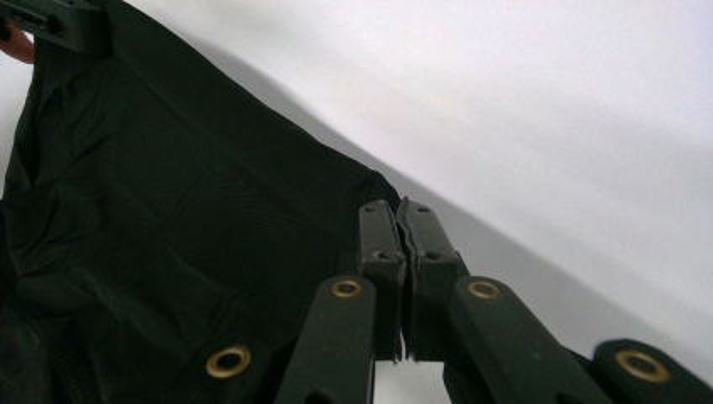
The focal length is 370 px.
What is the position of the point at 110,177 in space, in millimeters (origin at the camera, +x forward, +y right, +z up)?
(197, -133, 13)

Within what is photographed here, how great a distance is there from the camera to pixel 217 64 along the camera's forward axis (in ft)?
0.770

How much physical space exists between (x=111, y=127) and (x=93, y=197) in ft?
0.133

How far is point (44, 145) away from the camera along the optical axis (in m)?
0.217

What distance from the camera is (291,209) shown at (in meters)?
0.162

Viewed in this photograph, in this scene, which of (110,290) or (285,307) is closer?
(285,307)

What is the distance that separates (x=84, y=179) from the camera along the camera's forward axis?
0.202 meters

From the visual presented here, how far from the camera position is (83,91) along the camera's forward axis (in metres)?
0.210

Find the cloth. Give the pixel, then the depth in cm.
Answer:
(169, 209), 17.9 cm

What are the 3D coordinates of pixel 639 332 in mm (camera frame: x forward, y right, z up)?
(103, 81, -37)

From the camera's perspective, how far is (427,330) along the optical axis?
74 mm

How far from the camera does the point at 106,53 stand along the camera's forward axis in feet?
0.644

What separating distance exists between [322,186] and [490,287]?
0.348 ft

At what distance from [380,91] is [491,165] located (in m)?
0.067

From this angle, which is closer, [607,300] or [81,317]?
[607,300]

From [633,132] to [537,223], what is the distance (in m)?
0.049

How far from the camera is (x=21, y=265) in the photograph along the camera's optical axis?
0.631 ft
